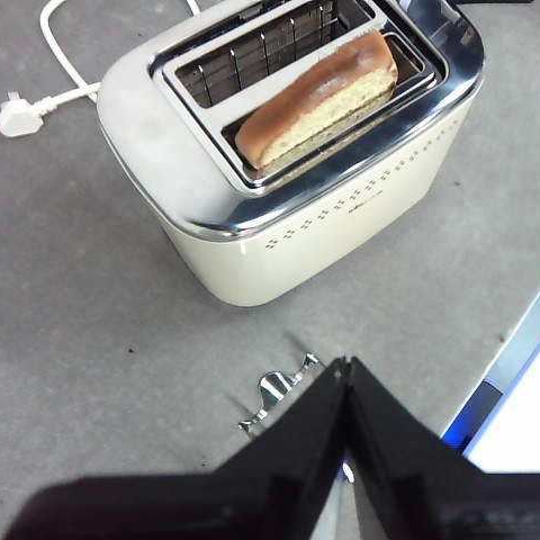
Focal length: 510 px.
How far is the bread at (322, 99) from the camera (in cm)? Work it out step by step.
True size ≈ 10.3 cm
Opposite edges: (241, 152), (390, 56)
Size in the image = sqrt((390 - 241)^2 + (152 - 56)^2) = 177 px
Depth = focal length * true size / size in the image = 510 * 10.3 / 177 = 29.7 cm
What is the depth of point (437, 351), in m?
0.469
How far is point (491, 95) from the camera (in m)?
0.566
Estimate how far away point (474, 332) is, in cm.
47.7
